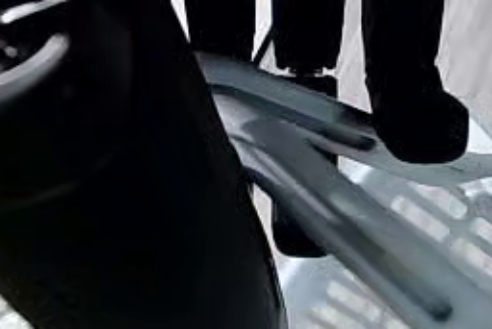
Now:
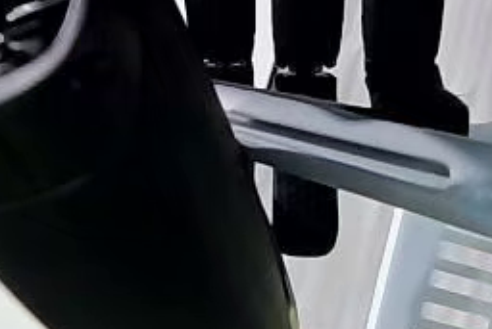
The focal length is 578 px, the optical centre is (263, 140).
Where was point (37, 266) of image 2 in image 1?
on the gripper
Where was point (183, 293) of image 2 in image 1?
on the gripper
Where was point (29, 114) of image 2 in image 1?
on the gripper
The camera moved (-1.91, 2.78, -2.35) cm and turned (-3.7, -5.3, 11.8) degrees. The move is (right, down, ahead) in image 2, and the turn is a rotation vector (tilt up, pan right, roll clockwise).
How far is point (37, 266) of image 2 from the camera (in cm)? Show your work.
Match in image 1: it moves with the camera, so can't triangulate
Estimated depth ≈ 6.5 cm
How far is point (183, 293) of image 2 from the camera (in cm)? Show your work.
Match in image 1: it moves with the camera, so can't triangulate
Estimated depth ≈ 7.4 cm
